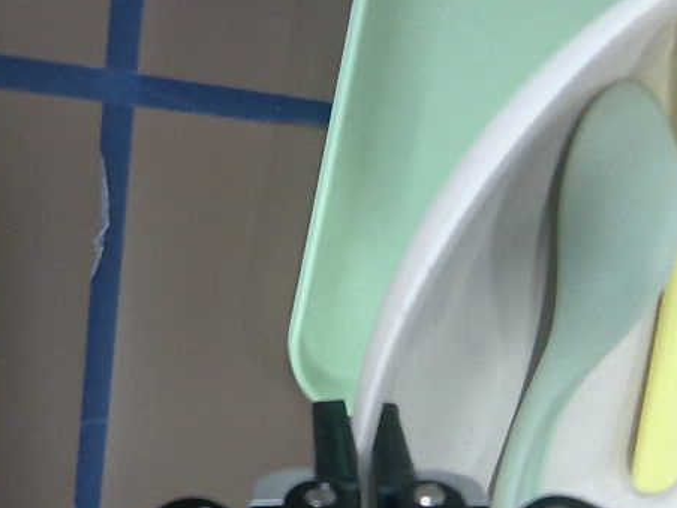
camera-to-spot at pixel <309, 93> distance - 0.247 m
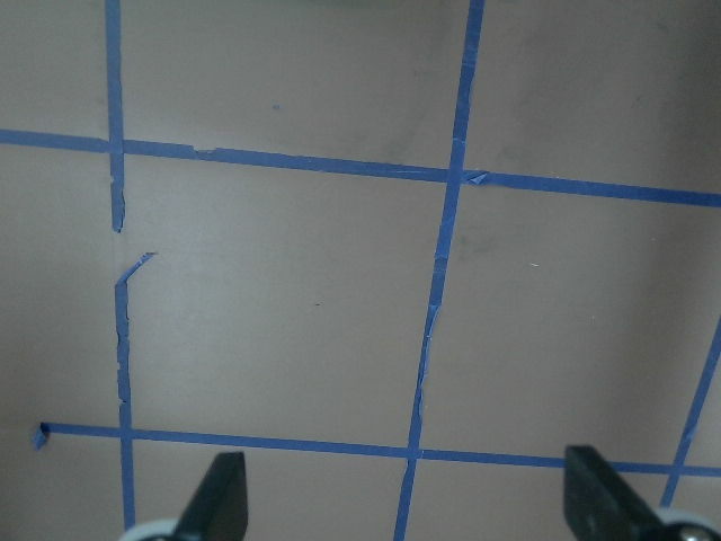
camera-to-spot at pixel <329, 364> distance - 0.425 m
